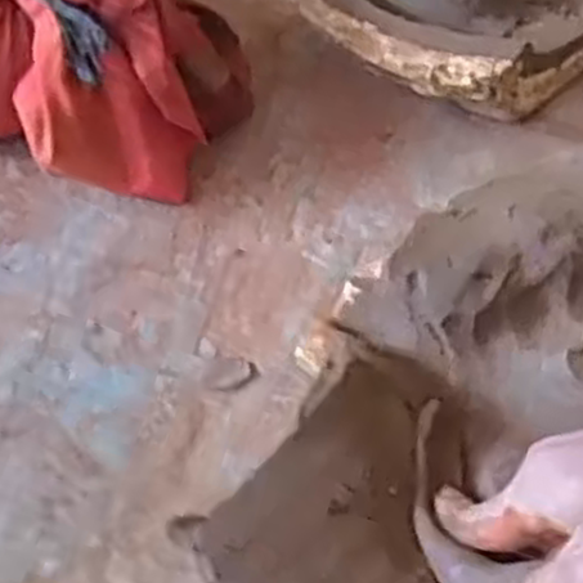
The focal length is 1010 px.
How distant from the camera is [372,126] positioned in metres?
0.61

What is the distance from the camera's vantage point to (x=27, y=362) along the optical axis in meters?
0.52

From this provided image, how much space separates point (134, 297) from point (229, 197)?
87mm

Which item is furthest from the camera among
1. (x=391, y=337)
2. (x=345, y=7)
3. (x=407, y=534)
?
(x=345, y=7)

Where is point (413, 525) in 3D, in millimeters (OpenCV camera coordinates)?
(51, 97, 417)

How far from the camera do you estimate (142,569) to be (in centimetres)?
46.8

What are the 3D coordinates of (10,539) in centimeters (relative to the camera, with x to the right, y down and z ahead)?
(-13.0, 11.5, 47.2)

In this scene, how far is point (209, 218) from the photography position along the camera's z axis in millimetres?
577

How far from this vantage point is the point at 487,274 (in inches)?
18.84

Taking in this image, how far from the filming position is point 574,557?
12.56 inches

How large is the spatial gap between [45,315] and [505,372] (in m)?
0.24

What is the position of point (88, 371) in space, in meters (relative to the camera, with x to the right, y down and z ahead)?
(-0.104, 0.041, 0.519)

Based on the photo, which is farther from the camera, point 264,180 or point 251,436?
point 264,180

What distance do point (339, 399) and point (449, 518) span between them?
67mm

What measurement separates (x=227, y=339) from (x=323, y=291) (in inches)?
2.35

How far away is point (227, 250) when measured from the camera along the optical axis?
56.5 cm

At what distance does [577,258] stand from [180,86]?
0.769 ft

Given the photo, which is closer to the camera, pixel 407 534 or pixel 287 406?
pixel 407 534

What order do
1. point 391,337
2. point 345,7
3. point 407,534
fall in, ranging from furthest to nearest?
point 345,7, point 391,337, point 407,534

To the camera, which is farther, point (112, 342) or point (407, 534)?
point (112, 342)

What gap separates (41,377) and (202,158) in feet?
0.54

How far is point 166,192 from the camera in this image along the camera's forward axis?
57.2 centimetres

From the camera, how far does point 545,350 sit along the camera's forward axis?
472 millimetres
